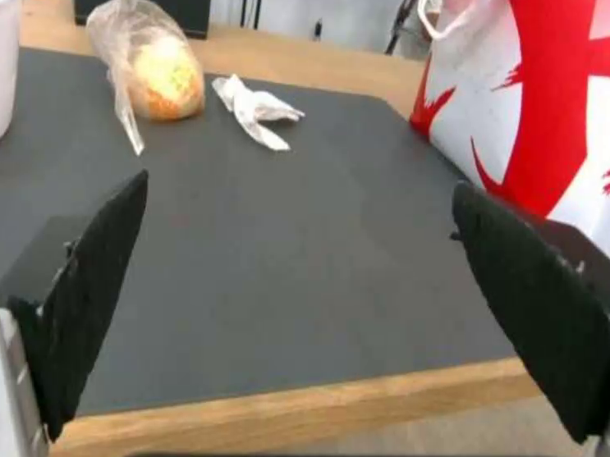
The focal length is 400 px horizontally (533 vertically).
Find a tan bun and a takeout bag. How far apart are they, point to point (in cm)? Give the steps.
Tan bun: pixel (166, 84), depth: about 36.8 cm
Takeout bag: pixel (540, 97), depth: about 32.8 cm
Difference in the image plane: about 32.1 cm
Depth difference = 36.8 - 32.8 = 4.0 cm
Total distance = sqrt(difference in the image plane^2 + depth difference^2) = sqrt(32.1^2 + 4.0^2) = 32.3 cm
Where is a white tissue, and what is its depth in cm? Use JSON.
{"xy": [253, 107], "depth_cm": 40.7}
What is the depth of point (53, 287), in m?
0.078
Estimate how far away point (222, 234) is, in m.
0.283
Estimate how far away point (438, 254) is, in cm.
33.2
